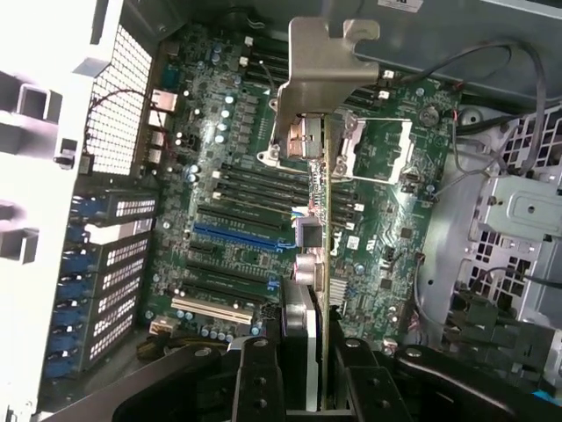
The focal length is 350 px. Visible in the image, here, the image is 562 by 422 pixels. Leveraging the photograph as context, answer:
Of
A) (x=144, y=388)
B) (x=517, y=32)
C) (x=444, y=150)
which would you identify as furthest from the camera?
(x=444, y=150)

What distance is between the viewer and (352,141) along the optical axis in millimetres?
350

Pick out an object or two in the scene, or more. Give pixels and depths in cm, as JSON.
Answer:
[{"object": "silver bracket", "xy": [320, 69], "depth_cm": 9.4}]

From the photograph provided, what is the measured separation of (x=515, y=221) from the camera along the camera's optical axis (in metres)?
0.287

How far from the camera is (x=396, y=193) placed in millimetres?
363

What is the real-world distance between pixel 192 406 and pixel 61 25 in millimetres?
432

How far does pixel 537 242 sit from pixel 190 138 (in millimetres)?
334

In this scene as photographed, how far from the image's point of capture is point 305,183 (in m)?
0.361

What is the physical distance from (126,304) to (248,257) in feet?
0.419

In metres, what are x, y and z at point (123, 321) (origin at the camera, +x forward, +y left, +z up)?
(0.335, 0.153, -0.103)

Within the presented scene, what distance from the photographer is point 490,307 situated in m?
0.298

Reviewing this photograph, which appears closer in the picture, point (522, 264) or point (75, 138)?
point (75, 138)

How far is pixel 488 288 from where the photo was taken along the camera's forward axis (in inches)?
13.56

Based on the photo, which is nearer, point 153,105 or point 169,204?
point 153,105

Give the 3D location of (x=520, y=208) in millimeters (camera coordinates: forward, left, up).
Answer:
(286, -201, 5)

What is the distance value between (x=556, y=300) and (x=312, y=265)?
27.1 centimetres

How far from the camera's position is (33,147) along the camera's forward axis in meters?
0.375

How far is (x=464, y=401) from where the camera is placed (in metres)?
0.086
